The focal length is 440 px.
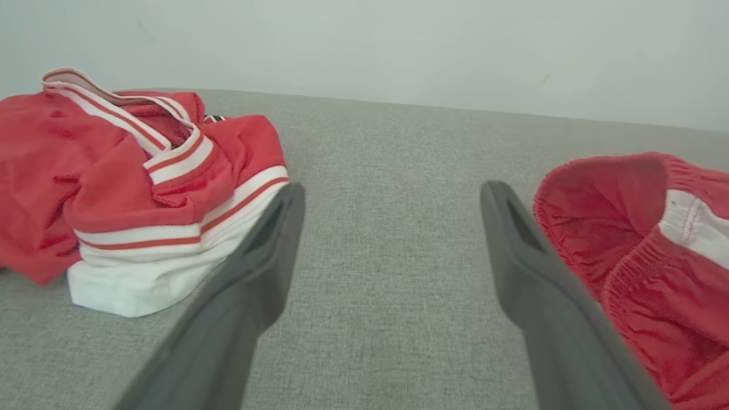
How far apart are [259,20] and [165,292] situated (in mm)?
490

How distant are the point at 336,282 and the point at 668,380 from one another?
0.563 feet

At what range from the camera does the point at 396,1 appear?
1.924 ft

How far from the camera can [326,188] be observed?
31.7cm

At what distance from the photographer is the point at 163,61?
64.5 centimetres

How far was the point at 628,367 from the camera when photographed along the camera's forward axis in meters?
0.061

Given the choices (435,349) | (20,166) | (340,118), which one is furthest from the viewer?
(340,118)

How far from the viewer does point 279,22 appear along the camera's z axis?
0.608 m

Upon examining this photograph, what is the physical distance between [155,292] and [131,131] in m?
0.125

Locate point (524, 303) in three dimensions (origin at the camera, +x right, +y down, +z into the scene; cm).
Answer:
(3.1, 1.9, 8.2)

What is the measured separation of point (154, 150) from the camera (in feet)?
0.941

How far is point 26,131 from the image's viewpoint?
0.902 feet

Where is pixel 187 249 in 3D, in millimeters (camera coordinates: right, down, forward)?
(-94, 24, 235)

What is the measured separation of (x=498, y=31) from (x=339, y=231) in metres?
0.468

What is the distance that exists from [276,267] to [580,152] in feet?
1.239

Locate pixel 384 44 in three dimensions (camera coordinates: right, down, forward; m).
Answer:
(0.031, -0.235, 0.619)

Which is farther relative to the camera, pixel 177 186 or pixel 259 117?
pixel 259 117

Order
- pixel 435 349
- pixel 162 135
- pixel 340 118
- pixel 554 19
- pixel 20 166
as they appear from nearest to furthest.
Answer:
pixel 435 349 < pixel 20 166 < pixel 162 135 < pixel 340 118 < pixel 554 19

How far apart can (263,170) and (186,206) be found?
0.065 metres

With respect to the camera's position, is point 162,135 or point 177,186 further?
point 162,135

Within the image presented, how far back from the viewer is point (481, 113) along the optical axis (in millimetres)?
467

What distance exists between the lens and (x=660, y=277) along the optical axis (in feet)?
0.682

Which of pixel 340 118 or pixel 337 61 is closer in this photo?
pixel 340 118
